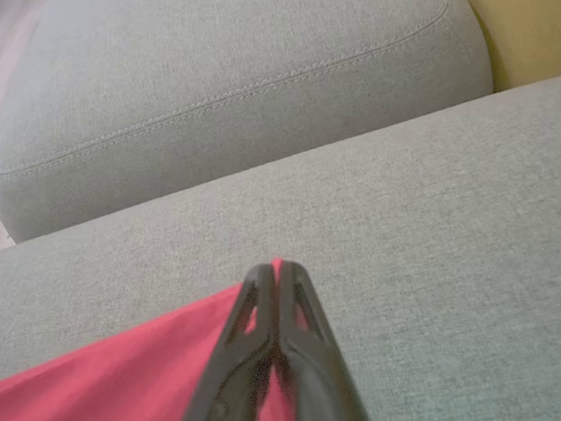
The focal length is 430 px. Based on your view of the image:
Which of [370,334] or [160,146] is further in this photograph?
[160,146]

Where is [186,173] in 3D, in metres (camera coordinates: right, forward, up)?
(-0.094, 0.434, 0.036)

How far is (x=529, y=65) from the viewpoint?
1.311 ft

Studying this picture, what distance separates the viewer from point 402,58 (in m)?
0.402

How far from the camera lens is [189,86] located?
42.0 cm

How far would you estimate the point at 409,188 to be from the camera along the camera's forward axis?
0.233 meters

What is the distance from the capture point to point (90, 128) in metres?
0.433

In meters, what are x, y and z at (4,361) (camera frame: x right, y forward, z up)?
(-0.149, 0.223, -0.081)

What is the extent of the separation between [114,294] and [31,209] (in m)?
0.284

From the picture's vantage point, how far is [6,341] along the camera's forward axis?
234mm

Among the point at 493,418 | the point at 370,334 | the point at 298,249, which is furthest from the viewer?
the point at 298,249

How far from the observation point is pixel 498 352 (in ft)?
0.526

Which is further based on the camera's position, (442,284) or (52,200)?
(52,200)

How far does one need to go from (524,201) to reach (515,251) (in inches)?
1.21

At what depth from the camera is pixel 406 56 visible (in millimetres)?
402

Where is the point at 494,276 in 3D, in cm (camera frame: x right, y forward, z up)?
(9.0, 18.2, -2.8)

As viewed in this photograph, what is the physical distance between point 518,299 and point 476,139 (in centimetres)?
10.8

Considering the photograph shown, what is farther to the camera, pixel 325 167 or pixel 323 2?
pixel 323 2

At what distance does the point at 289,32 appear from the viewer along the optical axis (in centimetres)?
41.7

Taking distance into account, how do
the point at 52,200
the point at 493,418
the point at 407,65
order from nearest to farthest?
the point at 493,418 < the point at 407,65 < the point at 52,200

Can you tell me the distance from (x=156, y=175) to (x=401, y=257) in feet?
0.987

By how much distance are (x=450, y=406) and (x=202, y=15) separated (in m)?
0.443

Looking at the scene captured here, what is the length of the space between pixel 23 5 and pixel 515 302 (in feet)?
7.940
